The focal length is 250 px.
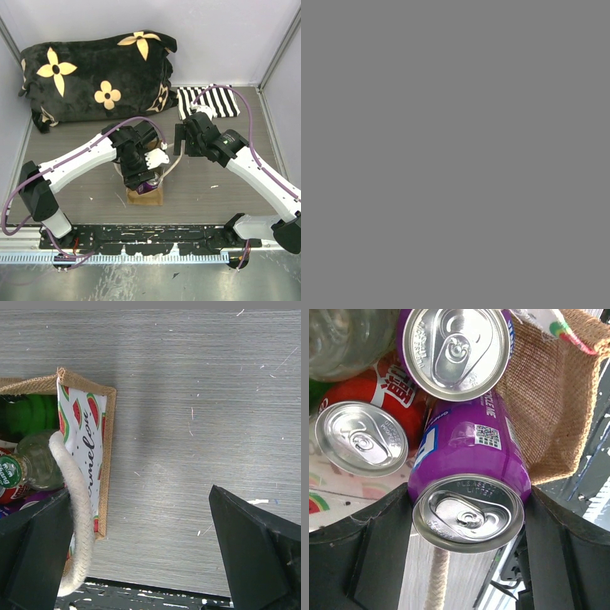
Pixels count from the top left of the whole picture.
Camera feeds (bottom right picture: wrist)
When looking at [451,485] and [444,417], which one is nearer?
[451,485]

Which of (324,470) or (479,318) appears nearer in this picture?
(479,318)

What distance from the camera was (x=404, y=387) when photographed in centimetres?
14.6

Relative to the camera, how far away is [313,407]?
161 millimetres

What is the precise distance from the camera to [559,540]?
8.0cm

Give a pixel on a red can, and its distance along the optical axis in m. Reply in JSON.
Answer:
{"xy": [365, 438], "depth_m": 0.148}

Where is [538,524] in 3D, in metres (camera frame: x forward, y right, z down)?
(0.105, 0.035, 0.029)

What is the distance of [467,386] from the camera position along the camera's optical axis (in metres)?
0.132

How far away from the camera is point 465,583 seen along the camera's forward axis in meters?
0.484

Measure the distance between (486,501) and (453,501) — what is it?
15 mm

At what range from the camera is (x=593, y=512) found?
0.379 m

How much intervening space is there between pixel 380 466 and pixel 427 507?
0.061 metres

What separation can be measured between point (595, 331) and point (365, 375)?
11.6cm

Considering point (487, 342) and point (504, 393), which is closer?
point (487, 342)

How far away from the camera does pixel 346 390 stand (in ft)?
0.452

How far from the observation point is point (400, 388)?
144mm

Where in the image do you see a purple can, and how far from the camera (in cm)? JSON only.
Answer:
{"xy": [469, 456], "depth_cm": 10.9}

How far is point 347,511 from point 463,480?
107 mm

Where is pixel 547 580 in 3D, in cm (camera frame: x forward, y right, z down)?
(9.3, 3.4, 4.7)

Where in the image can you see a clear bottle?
[333, 340]
